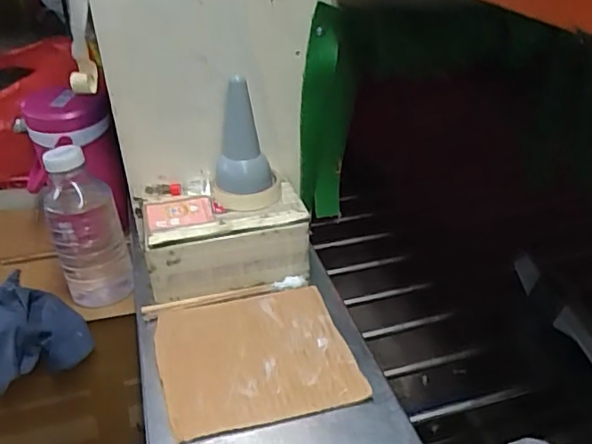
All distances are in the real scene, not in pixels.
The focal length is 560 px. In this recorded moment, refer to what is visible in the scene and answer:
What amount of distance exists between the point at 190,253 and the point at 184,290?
4.7 centimetres

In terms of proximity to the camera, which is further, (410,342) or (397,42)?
(410,342)

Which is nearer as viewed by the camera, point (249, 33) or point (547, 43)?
point (249, 33)

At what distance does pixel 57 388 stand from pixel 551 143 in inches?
35.15

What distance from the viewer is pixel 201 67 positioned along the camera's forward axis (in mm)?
626

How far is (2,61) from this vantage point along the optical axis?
1003 mm

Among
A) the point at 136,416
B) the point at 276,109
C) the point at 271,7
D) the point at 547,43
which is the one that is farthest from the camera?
the point at 136,416

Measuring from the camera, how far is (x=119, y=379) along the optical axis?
2.735 ft

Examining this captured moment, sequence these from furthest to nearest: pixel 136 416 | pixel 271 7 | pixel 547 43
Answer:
pixel 136 416 > pixel 547 43 > pixel 271 7

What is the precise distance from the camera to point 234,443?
50.1 centimetres

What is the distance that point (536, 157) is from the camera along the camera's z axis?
39.41 inches

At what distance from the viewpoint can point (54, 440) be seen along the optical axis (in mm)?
858

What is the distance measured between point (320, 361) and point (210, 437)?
5.26 inches

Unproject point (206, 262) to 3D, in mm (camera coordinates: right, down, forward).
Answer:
(-103, 47, 644)

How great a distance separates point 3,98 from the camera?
32.93 inches

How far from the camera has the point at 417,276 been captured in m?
0.80

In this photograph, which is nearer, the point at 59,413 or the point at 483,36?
the point at 483,36

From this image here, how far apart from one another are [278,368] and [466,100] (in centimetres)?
53.2

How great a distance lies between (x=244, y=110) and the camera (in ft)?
2.12

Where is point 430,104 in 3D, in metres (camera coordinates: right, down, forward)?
(0.207, -0.181, 0.860)

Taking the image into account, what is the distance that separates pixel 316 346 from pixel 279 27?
35.3cm

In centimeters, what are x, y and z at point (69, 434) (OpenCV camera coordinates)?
(-35.0, 32.9, 86.5)

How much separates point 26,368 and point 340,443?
0.47m
